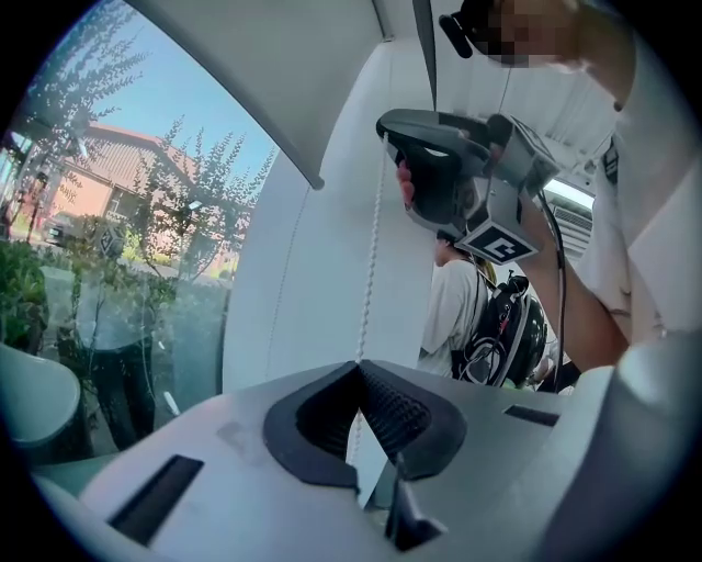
how much farther is point (464, 313) compared to point (315, 397)
Tell me briefly. Answer: It's 423 mm deeper.
How much distance lies between point (394, 375) and point (315, 397), point to point? Tell me briefly. Answer: Around 41 mm, point to point.
Which is the more faraway one, point (465, 272) or point (422, 386)? Tell me briefly. Answer: Point (465, 272) lies farther out.
How far away does point (381, 394) sit from the point where this was shot? Tell me briefly. Answer: Roughly 76 mm from the viewpoint.
Under 20 mm from the camera, point (276, 405)? Return a boolean. Answer: False
What's the depth of point (394, 375) in this frame? Tell me briefly. Answer: 78 mm, roughly.
